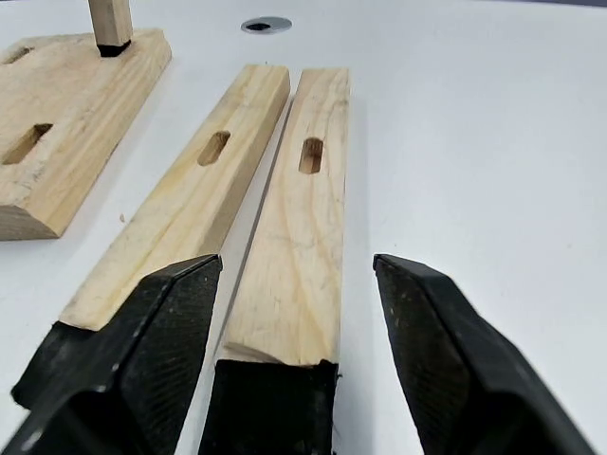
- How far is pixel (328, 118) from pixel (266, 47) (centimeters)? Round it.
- Around 18 cm, point to point.
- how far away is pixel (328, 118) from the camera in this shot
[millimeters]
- 172 mm.
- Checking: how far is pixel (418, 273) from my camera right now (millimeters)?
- About 73 mm from the camera.
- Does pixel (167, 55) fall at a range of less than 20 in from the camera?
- yes
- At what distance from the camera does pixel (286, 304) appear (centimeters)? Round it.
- Close to 10 cm.
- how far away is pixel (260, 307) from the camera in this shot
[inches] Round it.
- It's about 4 in away.
